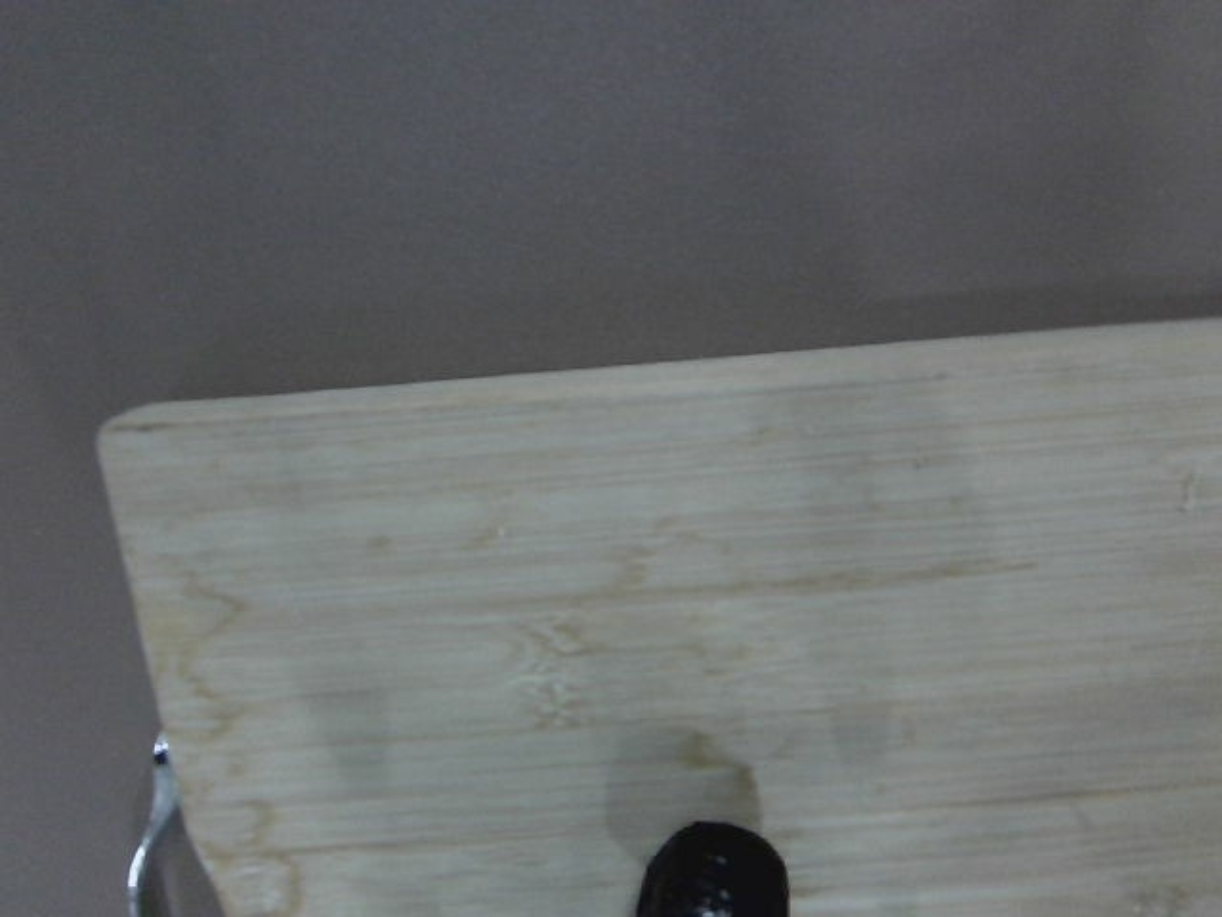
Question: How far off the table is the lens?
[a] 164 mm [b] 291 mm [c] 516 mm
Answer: [a] 164 mm

